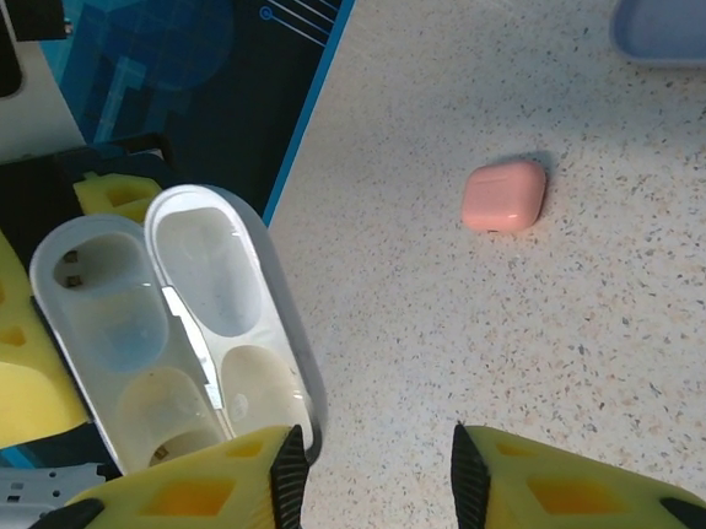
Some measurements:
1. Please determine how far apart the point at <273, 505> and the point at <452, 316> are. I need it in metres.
Somewhere around 0.270 metres.
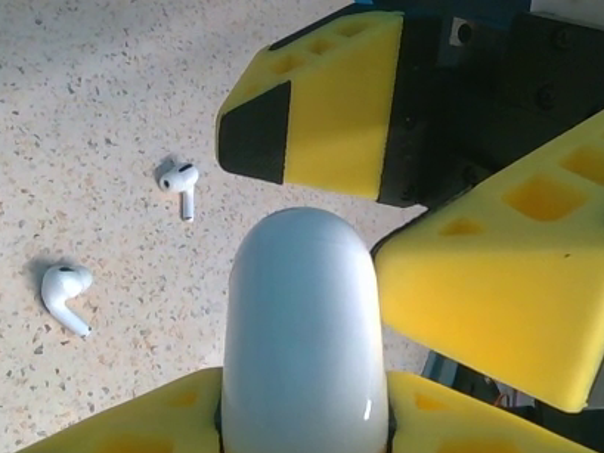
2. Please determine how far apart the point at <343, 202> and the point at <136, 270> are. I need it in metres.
Somewhere around 0.212 metres.
